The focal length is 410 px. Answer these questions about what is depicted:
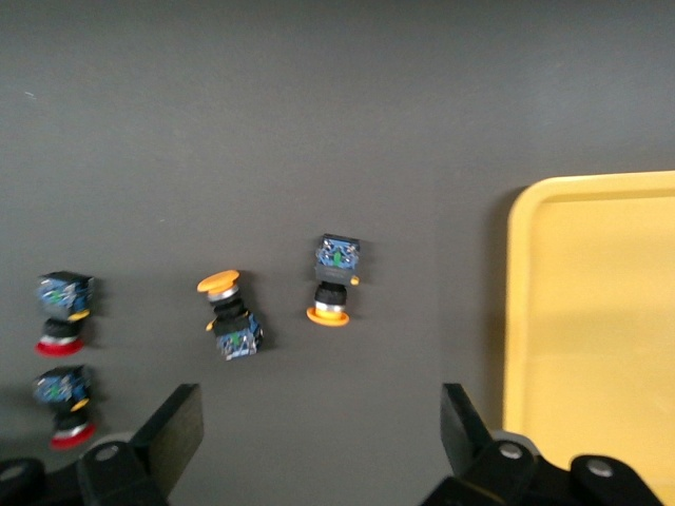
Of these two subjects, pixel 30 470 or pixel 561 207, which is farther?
pixel 561 207

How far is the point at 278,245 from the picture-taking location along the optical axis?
1.276ft

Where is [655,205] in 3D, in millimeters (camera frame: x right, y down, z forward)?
(273, -43, 350)

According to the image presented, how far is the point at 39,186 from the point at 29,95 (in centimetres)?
8.3

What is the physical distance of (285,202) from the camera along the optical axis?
0.380 metres

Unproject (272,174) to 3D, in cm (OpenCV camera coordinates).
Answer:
(-6.2, -7.4, 37.5)

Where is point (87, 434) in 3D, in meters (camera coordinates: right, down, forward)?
(-0.270, 0.192, 0.431)

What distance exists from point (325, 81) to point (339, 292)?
0.186 m

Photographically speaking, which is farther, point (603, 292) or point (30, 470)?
point (603, 292)

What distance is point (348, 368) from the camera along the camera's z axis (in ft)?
1.342

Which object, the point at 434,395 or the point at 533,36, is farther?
the point at 434,395

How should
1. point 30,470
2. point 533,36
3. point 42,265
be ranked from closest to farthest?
point 30,470, point 533,36, point 42,265

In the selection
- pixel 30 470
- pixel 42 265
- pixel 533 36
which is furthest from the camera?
pixel 42 265

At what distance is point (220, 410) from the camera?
1.411ft

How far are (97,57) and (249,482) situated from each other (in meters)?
0.452

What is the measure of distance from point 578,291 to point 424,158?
0.610ft

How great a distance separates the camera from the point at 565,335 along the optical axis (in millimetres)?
379

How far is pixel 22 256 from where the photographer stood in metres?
0.410

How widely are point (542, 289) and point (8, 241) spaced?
0.523m

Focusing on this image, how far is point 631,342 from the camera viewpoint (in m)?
0.377

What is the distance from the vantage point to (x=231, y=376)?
42.1cm

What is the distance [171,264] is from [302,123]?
18.6 centimetres

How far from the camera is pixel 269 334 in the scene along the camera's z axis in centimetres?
40.9
